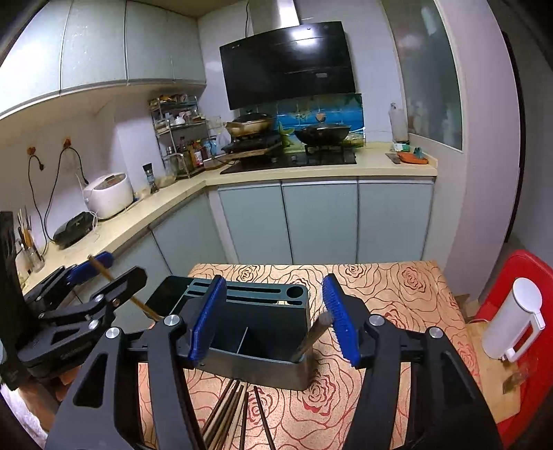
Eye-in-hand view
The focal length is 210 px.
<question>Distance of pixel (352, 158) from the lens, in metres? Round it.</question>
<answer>1.01</answer>
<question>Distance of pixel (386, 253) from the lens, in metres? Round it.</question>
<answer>1.01</answer>
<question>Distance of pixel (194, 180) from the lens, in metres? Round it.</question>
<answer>1.14</answer>
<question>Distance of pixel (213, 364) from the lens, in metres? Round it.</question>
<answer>0.25</answer>
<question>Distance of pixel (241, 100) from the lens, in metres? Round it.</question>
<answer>1.24</answer>
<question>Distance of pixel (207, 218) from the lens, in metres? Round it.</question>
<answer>1.18</answer>
